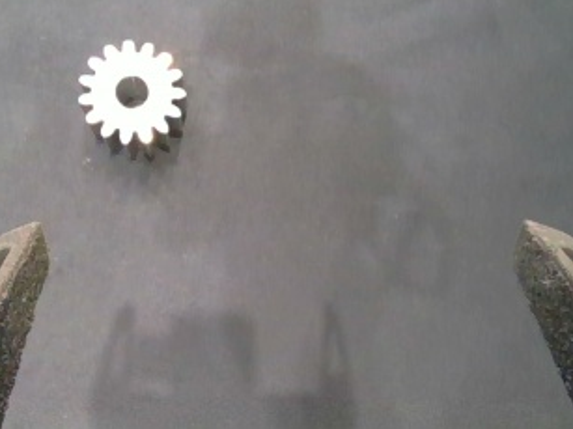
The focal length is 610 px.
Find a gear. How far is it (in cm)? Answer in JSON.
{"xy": [131, 101], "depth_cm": 30.5}
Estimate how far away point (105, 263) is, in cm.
31.1
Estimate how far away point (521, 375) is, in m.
0.321
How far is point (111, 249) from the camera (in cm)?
31.2
